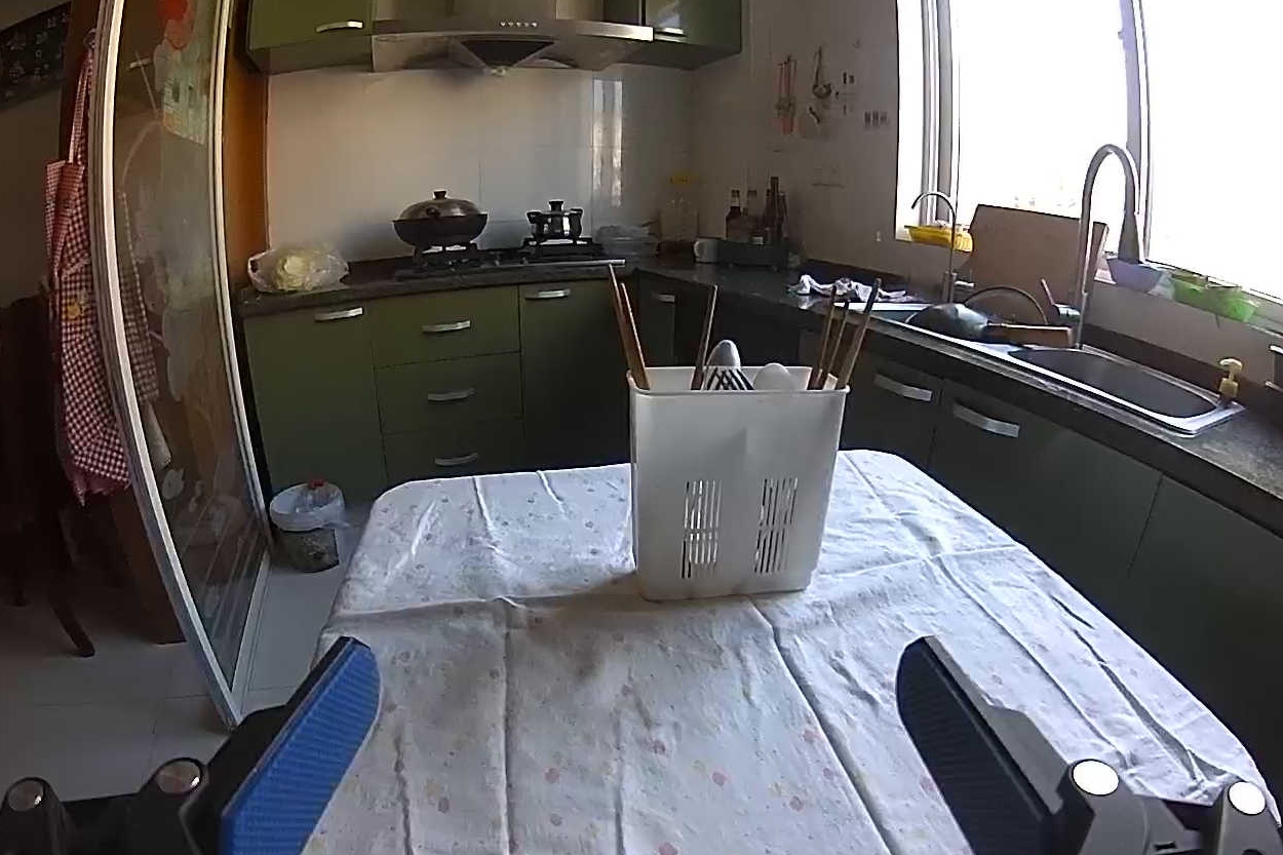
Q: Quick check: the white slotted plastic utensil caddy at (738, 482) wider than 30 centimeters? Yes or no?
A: No
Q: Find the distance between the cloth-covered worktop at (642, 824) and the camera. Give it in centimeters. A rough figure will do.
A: Approximately 27 centimeters
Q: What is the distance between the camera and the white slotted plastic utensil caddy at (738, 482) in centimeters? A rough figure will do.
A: Approximately 42 centimeters
